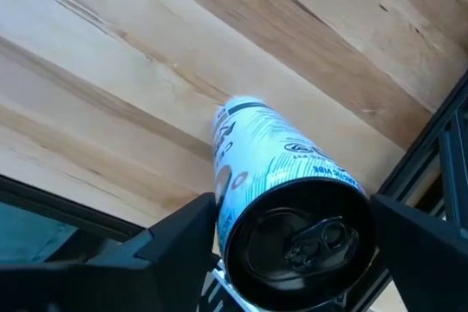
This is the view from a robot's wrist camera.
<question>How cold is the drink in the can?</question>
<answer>Can't tell from the photo.</answer>
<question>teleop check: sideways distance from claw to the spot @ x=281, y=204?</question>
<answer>left: 0.8 cm</answer>
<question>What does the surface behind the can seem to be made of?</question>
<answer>It seems to be made of wood, with light and darker brown grain.</answer>
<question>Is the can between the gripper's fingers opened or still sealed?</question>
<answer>It looks still sealed.</answer>
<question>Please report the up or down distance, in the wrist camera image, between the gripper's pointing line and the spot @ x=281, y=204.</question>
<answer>up: 0.9 cm</answer>
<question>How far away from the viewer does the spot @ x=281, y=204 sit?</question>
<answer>9.3 cm</answer>
